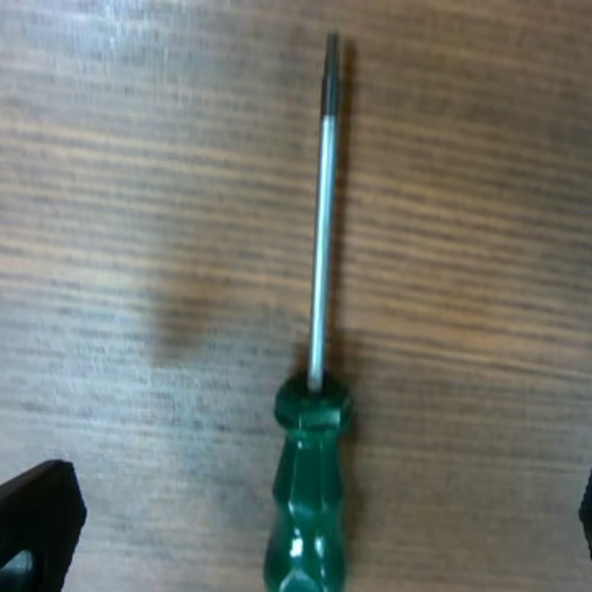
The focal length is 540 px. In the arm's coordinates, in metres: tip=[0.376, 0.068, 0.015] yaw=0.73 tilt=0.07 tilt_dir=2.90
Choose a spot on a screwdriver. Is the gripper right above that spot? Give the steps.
Screwdriver: at (305, 568)
Going straight down, the gripper lands at: (334, 438)
Gap right in the image ≈ -0.007 m
Gap up in the image ≈ -0.034 m
Image right, in the arm's axes = (cos(yaw), sin(yaw)) = (cos(0.73), sin(0.73)) = (0.745, 0.667)
Image up, in the arm's axes = (-sin(yaw), cos(yaw)) = (-0.667, 0.745)
Move = gap right × image right + gap up × image up = -0.007 × (0.745, 0.667) + (-0.034) × (-0.667, 0.745) = (0.017, -0.030) m
Target = tip + move = (0.376, 0.068) + (0.017, -0.030) = (0.393, 0.038) m
Distance to move = √(0.017² + (-0.030)²) = 0.034 m
Lined up (within 0.02 m)? 0.034 ≥ 0.02, so no
